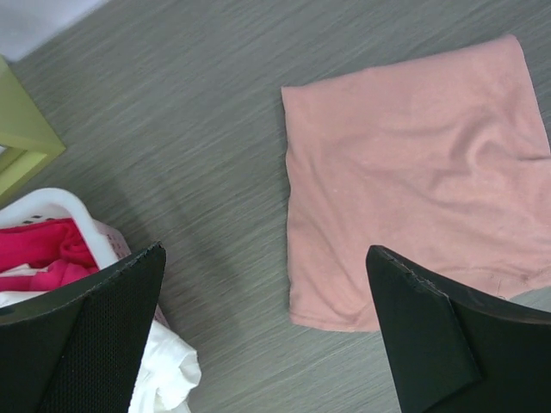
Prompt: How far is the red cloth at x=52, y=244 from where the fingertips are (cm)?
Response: About 26.0 cm

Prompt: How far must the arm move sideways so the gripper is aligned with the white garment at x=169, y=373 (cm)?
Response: Left: 7.9 cm

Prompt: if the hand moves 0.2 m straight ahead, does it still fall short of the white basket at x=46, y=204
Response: Nope

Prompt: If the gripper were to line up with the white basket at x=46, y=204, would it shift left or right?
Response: Left

